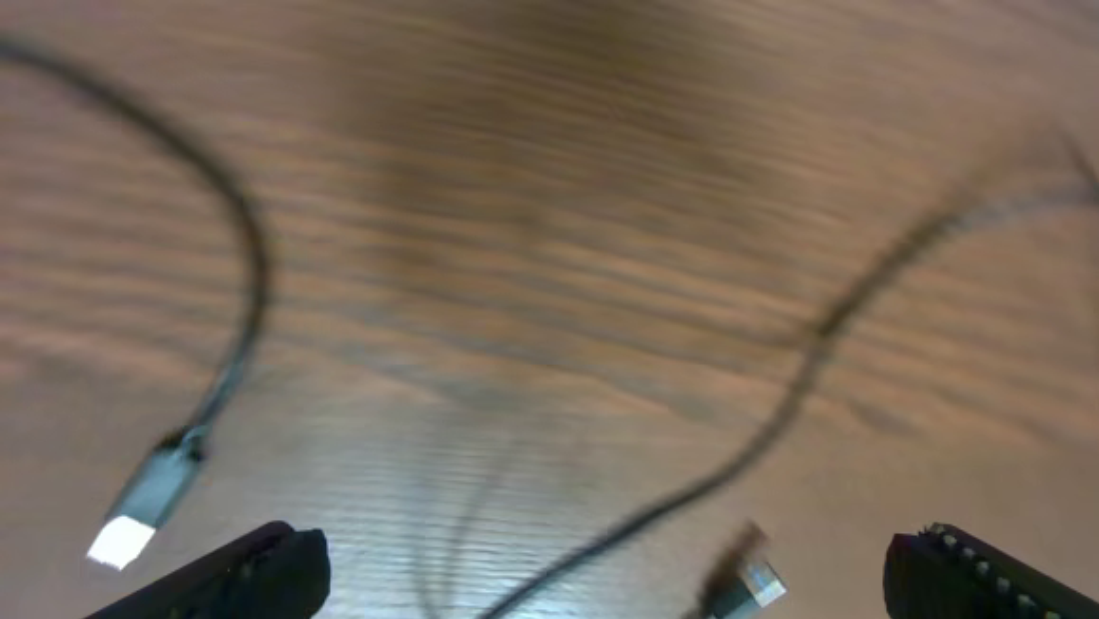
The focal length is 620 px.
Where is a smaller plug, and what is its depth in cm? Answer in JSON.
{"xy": [154, 490], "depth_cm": 20.5}
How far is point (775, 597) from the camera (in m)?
0.26
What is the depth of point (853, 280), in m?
0.26
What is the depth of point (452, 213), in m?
0.23
